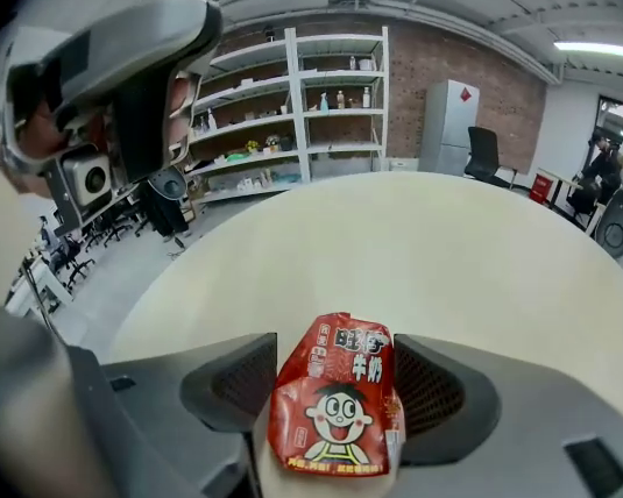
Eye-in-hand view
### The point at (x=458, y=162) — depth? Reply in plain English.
Approximately 1.86 meters.

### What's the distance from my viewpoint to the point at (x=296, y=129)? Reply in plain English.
It's roughly 1.80 meters from the lens.

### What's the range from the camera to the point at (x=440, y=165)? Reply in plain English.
I'd say 1.96 meters.

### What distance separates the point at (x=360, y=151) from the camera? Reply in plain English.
About 2.45 meters.

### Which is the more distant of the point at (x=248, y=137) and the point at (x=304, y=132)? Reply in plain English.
The point at (x=248, y=137) is the farther one.

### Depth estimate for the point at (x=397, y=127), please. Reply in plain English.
It's about 2.16 meters away.

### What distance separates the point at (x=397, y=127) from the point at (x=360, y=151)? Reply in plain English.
It comes to 0.70 meters.

